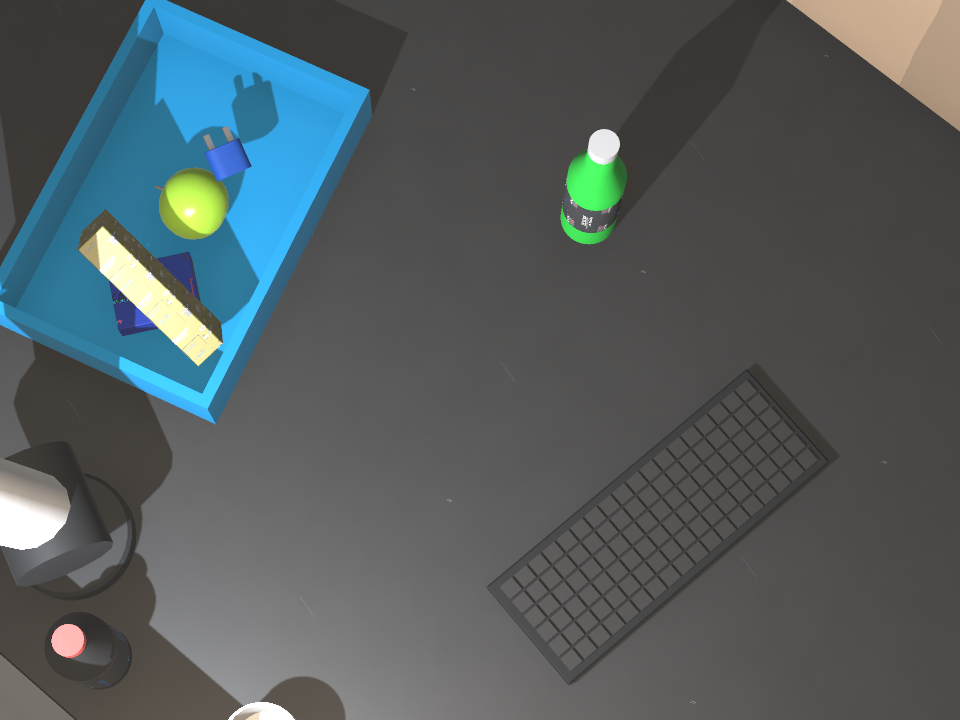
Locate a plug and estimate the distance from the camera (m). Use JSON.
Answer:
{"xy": [226, 156], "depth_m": 2.049}

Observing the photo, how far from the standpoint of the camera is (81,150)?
2.07m

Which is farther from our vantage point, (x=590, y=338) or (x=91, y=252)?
(x=590, y=338)

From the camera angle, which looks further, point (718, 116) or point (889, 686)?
point (718, 116)

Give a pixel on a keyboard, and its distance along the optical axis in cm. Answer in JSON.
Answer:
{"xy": [657, 526], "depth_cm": 203.2}

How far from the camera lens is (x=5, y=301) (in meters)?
2.05

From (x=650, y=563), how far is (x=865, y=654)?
239mm

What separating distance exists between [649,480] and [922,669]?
13.30 inches

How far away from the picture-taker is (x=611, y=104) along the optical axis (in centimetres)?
215.7

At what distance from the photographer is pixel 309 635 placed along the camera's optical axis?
2014 millimetres

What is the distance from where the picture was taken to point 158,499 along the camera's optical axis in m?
2.05

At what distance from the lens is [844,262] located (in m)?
2.12

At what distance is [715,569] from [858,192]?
443mm

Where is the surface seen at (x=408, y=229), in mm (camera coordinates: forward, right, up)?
(2119, -77, 140)

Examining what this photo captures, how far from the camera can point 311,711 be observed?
6.549 ft

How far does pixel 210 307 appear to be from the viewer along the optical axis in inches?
82.38

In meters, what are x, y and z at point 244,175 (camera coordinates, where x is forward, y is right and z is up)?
(2.128, -0.254, 0.199)

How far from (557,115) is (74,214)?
0.53m
